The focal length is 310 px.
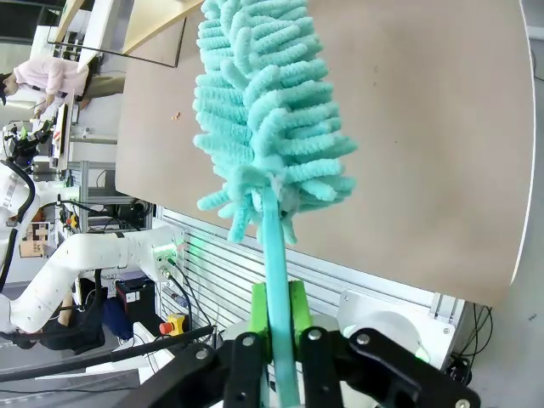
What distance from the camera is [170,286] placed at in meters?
1.05

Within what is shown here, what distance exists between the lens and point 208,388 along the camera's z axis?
105 millimetres

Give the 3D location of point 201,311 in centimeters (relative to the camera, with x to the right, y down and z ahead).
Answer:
(-23.5, 33.8, 95.2)

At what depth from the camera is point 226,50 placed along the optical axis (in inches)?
6.82

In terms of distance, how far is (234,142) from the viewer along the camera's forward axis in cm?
16.9

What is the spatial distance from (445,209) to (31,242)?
3.46m

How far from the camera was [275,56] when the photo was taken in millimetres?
158

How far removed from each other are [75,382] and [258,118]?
4.35m

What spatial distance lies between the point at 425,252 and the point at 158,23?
61.0 cm

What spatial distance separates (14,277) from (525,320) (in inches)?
255.57

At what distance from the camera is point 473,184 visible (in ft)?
1.03

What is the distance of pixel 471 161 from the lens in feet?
1.03

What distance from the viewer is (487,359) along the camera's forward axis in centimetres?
92.0

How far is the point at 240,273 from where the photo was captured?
0.81 meters

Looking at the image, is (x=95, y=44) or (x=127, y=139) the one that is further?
(x=95, y=44)

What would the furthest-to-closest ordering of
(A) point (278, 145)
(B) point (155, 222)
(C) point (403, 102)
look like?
(B) point (155, 222), (C) point (403, 102), (A) point (278, 145)

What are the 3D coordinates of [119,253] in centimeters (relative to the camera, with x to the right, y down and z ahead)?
(-48.3, 14.1, 87.6)

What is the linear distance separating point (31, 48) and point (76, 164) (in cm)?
380.7

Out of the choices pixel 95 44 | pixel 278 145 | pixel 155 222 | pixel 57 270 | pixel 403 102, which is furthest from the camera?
pixel 95 44

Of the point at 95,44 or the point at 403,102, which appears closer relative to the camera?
the point at 403,102

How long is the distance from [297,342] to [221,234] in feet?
2.46

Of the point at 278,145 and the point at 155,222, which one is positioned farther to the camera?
the point at 155,222

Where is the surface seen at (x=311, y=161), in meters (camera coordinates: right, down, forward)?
(0.022, -0.026, 0.165)
